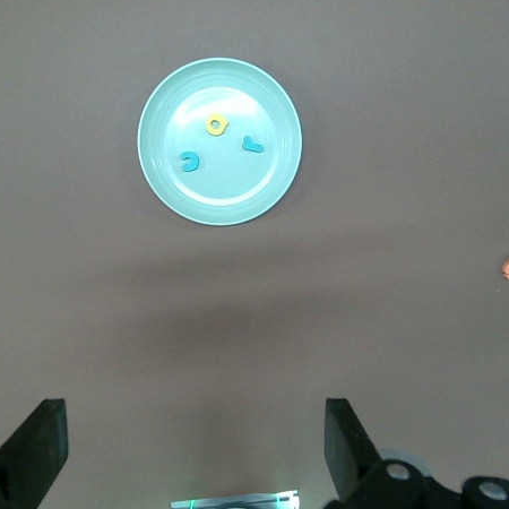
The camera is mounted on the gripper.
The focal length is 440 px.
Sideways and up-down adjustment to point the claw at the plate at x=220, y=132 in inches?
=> right by 0.1 in / up by 6.4 in
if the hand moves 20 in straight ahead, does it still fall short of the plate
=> no
